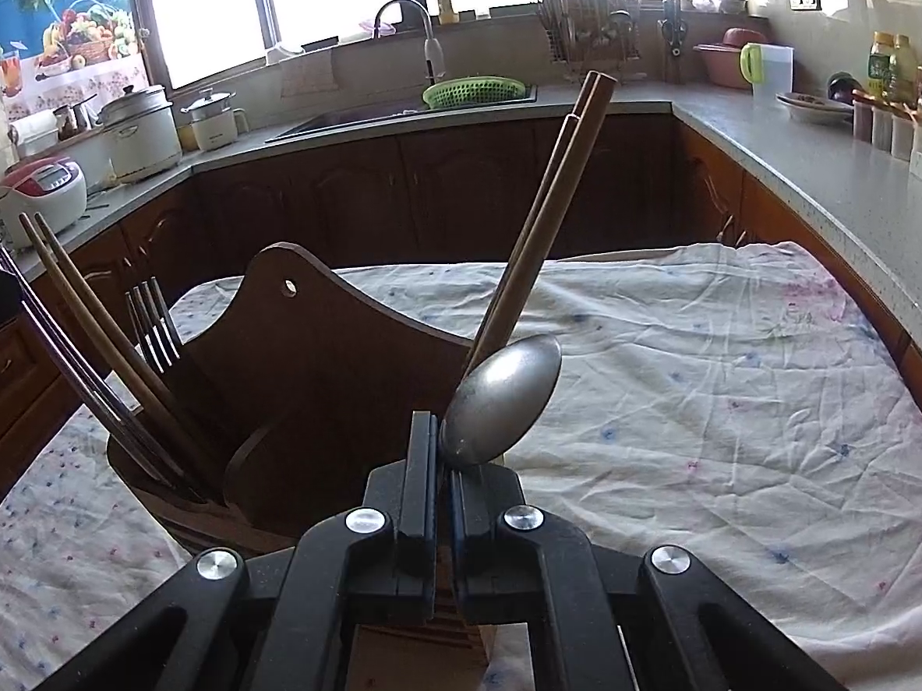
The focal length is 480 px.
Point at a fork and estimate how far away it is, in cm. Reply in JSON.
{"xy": [156, 328], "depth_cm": 17.8}
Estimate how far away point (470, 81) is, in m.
1.155
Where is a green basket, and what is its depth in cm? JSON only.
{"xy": [475, 90], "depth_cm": 115.1}
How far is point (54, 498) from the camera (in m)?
0.274
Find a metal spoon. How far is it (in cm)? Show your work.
Location: (503, 400)
Endpoints: (444, 456), (557, 343)
Apparent size = sqrt((557 - 444)^2 + (456 - 343)^2) = 160 px
Actual size: about 3.5 cm
Distance from the camera = focal length * actual size / apparent size = 480 * 3.5 / 160 = 10.5 cm
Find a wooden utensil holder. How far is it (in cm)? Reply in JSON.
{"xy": [316, 382], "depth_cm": 17.1}
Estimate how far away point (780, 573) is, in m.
0.163
